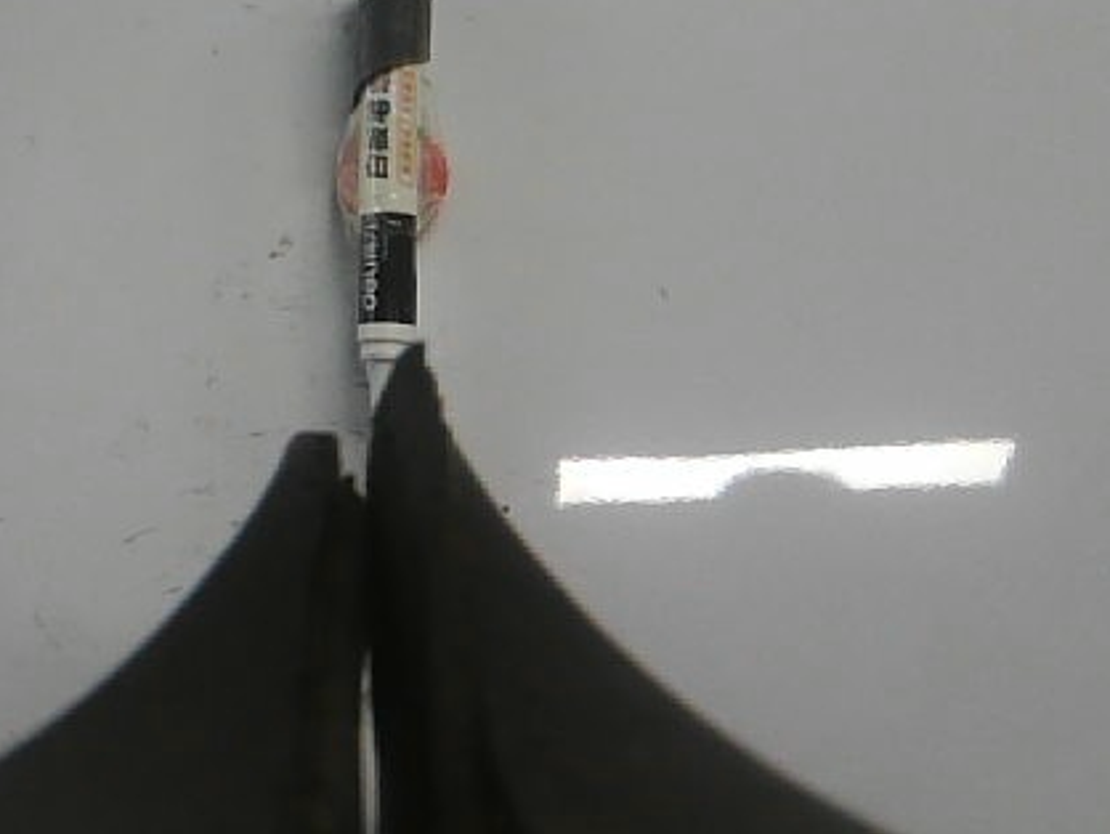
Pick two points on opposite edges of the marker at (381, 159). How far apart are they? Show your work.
True size ~ 1.8 cm
Edges: (357, 159), (426, 159)
Size in pixels = 426 - 357 = 69 px
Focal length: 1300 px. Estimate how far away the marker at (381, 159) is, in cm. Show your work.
Depth = focal length * true size / size in pixels = 1300 * 1.8 / 69 = 33.9 cm
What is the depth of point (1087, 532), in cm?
31.9
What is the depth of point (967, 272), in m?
0.337
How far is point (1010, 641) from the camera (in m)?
0.314
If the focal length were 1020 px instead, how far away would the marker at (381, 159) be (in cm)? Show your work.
Depth = focal length * true size / size in pixels = 1020 * 1.8 / 69 = 26.6 cm
